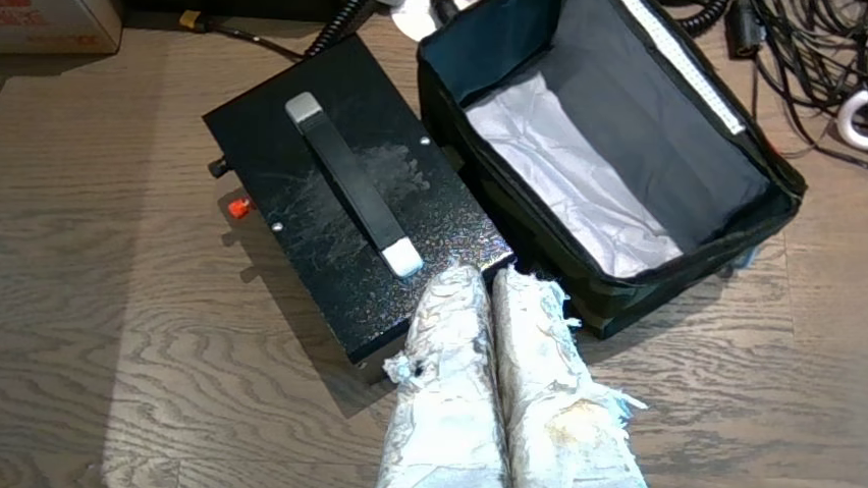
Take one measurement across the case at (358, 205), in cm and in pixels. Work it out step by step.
True size ≈ 16.0 cm
Opposite edges: (285, 251), (442, 154)
Apparent size = √((442 - 285)² + (251 - 154)²) = 185 px
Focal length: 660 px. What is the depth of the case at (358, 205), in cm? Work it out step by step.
Distance from the camera = focal length · true size / apparent size = 660 · 16.0 / 185 = 57.1 cm
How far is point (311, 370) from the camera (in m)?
0.676
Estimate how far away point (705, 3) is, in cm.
76.9
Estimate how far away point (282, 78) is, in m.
0.591
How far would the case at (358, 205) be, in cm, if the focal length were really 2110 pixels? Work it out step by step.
Distance from the camera = focal length · true size / apparent size = 2110 · 16.0 / 185 = 182.5 cm
